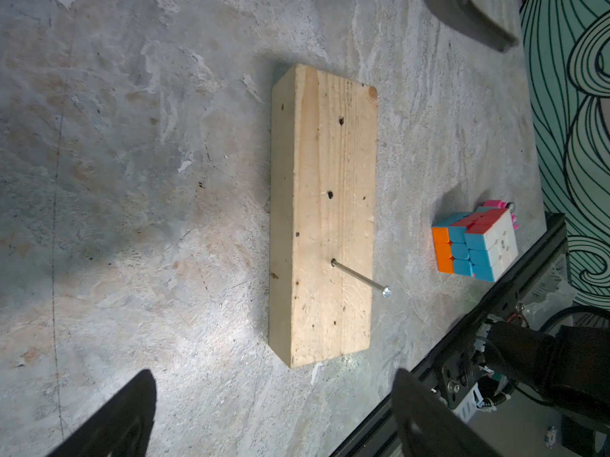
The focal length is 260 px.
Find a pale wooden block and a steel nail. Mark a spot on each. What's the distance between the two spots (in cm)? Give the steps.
Pale wooden block: pixel (323, 213), depth ≈ 18.9 cm
Steel nail: pixel (358, 277), depth ≈ 17.0 cm
Difference in the image plane ≈ 4.5 cm
Depth difference = 18.9 − 17.0 = 1.9 cm
Distance = √(difference in the image plane² + depth difference²) = √(4.5² + 1.9²) = 4.9 cm
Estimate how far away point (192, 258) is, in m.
0.189
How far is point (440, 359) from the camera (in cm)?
31.5
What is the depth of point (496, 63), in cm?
35.4
